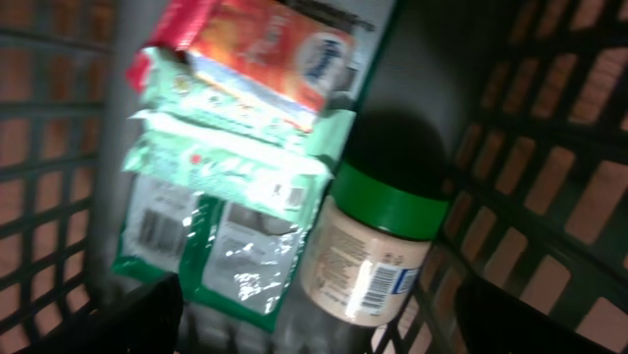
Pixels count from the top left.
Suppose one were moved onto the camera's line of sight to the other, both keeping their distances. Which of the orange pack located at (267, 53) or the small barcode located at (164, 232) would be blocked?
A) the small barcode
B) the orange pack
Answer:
A
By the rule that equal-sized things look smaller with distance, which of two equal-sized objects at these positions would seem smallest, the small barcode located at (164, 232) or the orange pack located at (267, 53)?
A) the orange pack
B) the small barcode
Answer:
B
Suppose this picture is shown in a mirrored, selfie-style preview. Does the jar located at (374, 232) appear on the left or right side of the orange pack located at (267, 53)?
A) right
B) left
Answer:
B
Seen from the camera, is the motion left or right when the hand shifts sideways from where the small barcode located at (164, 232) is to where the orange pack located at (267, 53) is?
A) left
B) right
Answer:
B
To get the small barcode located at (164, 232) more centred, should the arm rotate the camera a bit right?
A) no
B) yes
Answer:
A
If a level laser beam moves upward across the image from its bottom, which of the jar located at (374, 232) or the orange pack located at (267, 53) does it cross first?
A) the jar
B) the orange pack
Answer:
A
